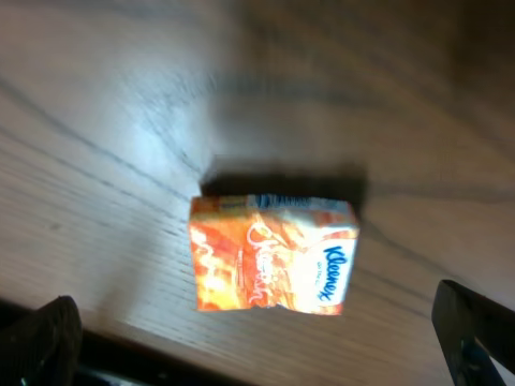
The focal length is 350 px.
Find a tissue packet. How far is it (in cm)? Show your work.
Pixel: (274, 241)
Endpoints: (191, 250), (353, 256)
Size in the image = sqrt((353 - 191)^2 + (256 - 250)^2) = 162 px
True size ≈ 7.2 cm
Distance = focal length * true size / size in the image = 350 * 7.2 / 162 = 15.6 cm
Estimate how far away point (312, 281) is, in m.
0.157
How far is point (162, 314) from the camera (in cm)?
21.9
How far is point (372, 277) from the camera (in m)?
0.194
